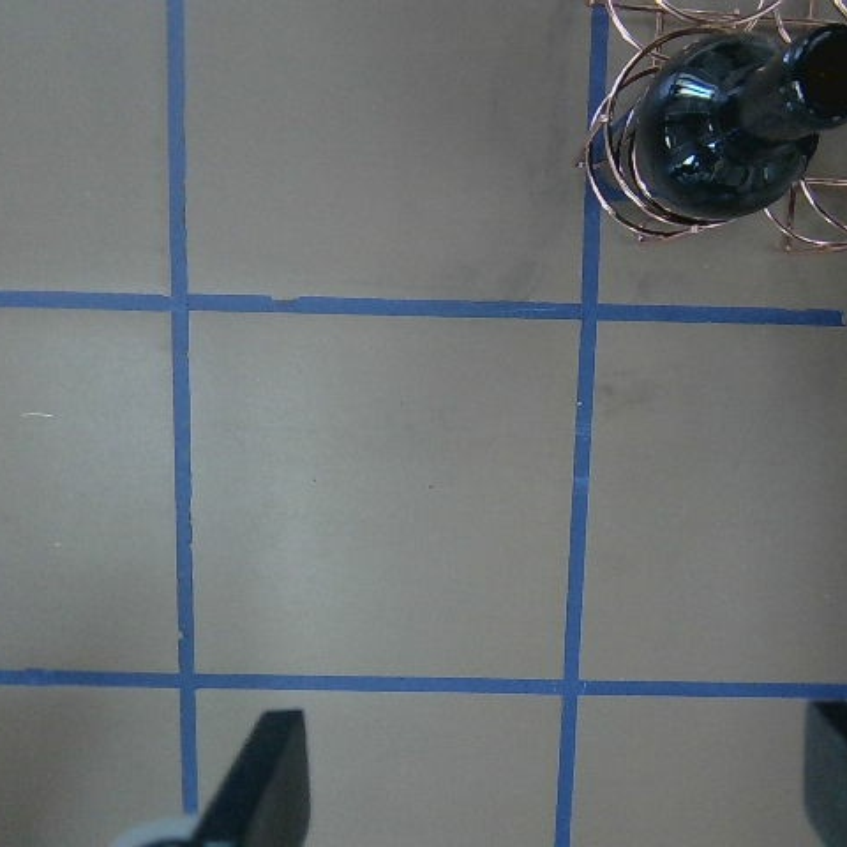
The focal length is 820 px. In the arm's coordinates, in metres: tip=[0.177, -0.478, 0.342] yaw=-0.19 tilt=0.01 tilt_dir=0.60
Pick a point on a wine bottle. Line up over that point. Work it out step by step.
Wine bottle: pixel (729, 119)
Going straight down, the gripper lands at: (506, 469)
Gap right in the picture ≈ 0.075 m
Gap up in the picture ≈ 0.154 m
Picture right, in the arm's axes = (cos(yaw), sin(yaw)) = (cos(-0.19), sin(-0.19)) = (0.982, -0.189)
Picture up, in the arm's axes = (-sin(yaw), cos(yaw)) = (0.189, 0.982)
Move = gap right × picture right + gap up × picture up = 0.075 × (0.982, -0.189) + 0.154 × (0.189, 0.982) = (0.103, 0.137) m
Goal = tip + move = (0.177, -0.478) + (0.103, 0.137) = (0.280, -0.341) m
Distance to move = √(0.103² + 0.137²) = 0.171 m
Lined up already (within 0.02 m)? 0.171 ≥ 0.02, so no
